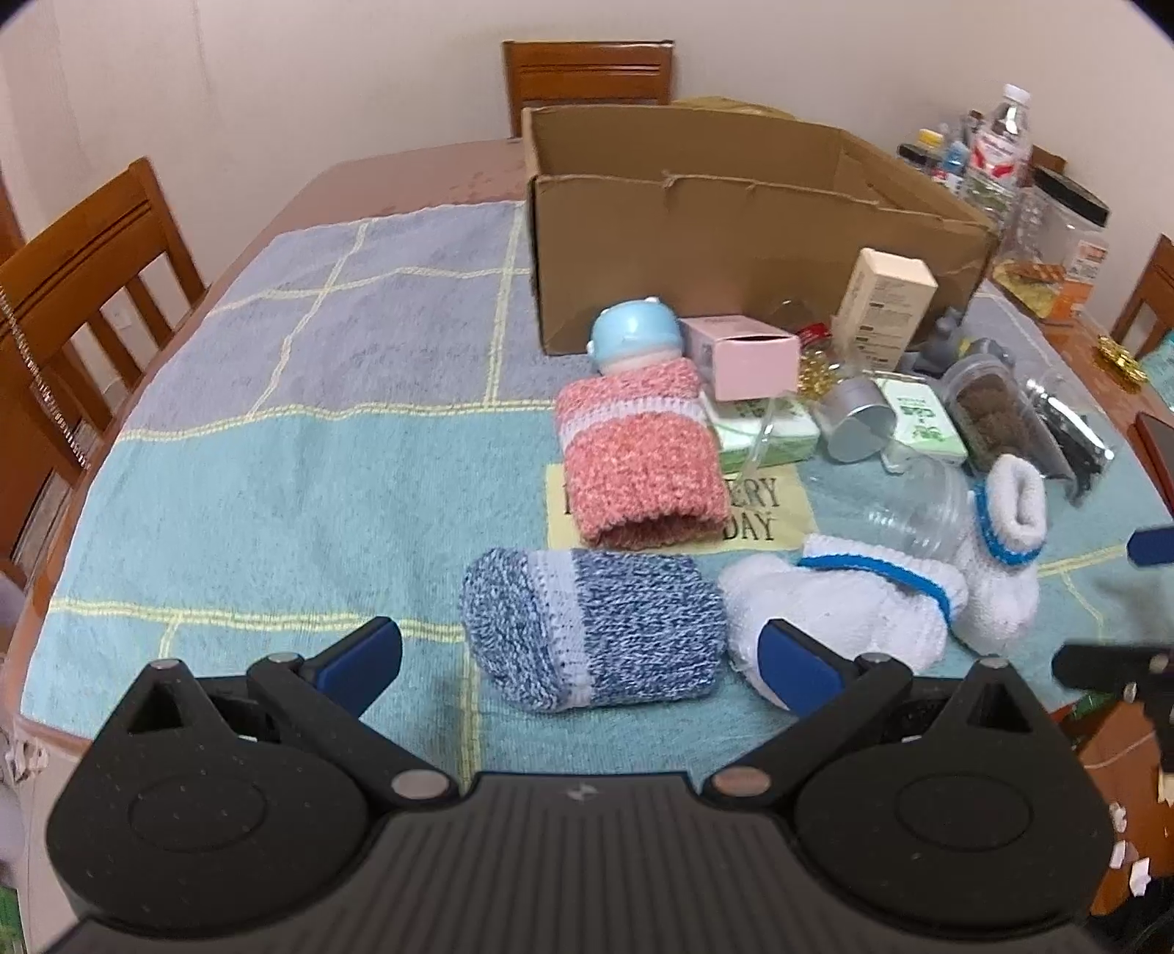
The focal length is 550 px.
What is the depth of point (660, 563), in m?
0.181
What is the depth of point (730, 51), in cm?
94.8
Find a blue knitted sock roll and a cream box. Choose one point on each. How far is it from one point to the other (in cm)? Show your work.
Blue knitted sock roll: at (595, 632), depth ≈ 15.7 cm
Cream box: at (885, 309), depth ≈ 25.3 cm
Offset across the image ≈ 21.4 cm
Depth offset = 25.3 − 15.7 = 9.6 cm
Distance = √(offset across the image² + depth offset²) = √(21.4² + 9.6²) = 23.5 cm
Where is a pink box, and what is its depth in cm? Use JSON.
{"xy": [742, 357], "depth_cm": 21.9}
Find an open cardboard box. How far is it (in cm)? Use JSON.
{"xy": [734, 221], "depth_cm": 23.8}
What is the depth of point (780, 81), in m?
1.002
